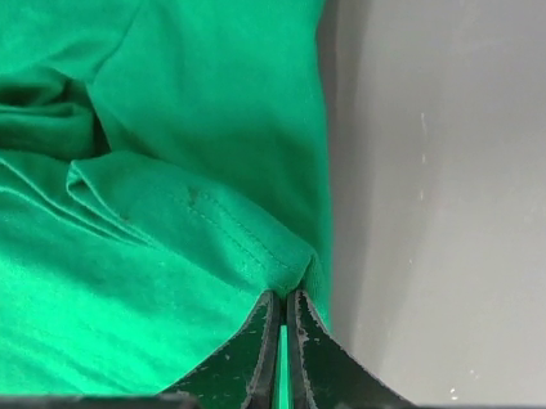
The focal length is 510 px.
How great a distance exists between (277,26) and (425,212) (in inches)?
3.45

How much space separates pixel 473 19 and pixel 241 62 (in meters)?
0.074

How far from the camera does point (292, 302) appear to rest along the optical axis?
129 millimetres

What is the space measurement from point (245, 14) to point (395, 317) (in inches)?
5.41

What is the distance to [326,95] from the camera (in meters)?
0.179

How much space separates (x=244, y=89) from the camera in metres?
0.169

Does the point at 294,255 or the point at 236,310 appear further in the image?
the point at 236,310

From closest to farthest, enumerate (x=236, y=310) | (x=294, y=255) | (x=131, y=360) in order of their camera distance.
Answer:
(x=294, y=255)
(x=236, y=310)
(x=131, y=360)

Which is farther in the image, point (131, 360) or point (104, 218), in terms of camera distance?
point (131, 360)

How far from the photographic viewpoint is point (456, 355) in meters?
0.219

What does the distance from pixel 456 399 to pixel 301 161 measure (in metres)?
0.143

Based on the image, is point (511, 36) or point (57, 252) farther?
point (57, 252)

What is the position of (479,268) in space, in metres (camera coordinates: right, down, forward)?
(0.082, 0.025, 0.196)

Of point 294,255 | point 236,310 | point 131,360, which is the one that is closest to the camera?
point 294,255

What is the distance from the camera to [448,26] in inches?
6.27

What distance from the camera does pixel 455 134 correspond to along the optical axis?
0.572 feet

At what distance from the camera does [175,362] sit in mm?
199

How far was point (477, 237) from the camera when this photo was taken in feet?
0.623

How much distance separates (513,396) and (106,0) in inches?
9.09

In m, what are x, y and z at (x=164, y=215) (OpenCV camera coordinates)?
(-0.034, 0.004, 0.163)

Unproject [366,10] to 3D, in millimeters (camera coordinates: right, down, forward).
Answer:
(30, -62, 163)

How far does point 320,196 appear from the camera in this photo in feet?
0.591

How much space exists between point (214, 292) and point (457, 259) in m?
0.096
